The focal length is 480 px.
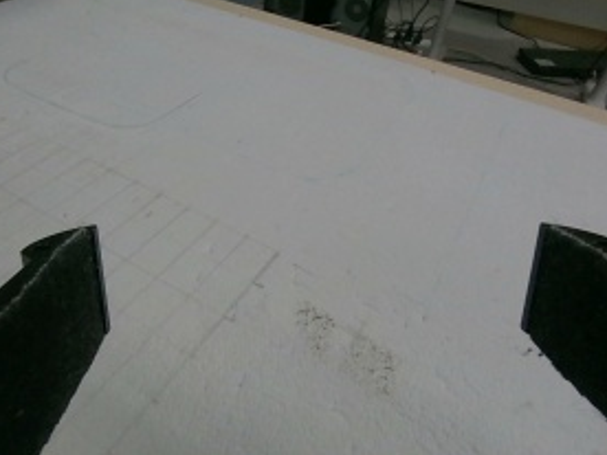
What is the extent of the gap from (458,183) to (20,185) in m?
0.259

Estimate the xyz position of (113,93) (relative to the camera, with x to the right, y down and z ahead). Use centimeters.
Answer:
(-14.0, -9.9, 34.0)

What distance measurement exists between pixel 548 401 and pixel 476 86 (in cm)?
28.2

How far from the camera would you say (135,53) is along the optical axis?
0.391 meters

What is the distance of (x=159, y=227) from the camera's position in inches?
9.69

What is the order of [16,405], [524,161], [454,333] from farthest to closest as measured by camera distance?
[524,161], [454,333], [16,405]

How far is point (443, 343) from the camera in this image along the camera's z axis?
0.705 feet

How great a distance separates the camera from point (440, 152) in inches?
12.93

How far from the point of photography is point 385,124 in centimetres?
34.8

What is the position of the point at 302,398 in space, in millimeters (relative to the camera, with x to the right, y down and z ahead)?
(-1, 67, 187)

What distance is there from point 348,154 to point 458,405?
0.561 ft

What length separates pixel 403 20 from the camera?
2.216 metres

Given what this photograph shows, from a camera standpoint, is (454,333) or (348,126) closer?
(454,333)

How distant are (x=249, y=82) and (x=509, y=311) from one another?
0.821ft

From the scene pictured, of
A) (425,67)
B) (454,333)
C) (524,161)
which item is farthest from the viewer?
(425,67)

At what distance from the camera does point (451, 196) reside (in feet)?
0.963

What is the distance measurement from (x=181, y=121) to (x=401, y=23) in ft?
6.899

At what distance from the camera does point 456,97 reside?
1.278 ft

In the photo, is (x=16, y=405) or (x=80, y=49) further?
(x=80, y=49)

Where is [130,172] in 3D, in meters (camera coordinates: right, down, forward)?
(-0.103, -0.033, 0.277)

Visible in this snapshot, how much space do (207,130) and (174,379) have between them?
7.19 inches

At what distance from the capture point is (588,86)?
6.223ft
